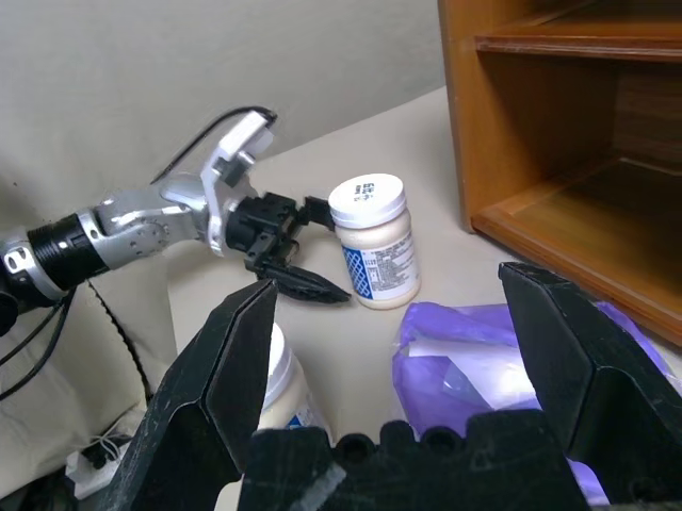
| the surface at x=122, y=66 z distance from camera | 0.727 meters. |
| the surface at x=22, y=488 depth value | 0.883 meters. |
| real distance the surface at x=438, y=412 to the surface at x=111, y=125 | 0.819 meters. |
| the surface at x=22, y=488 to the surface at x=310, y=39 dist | 1.132 meters. |
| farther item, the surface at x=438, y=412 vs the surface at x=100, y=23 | The surface at x=100, y=23. |
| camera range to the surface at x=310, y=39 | 0.834 meters. |
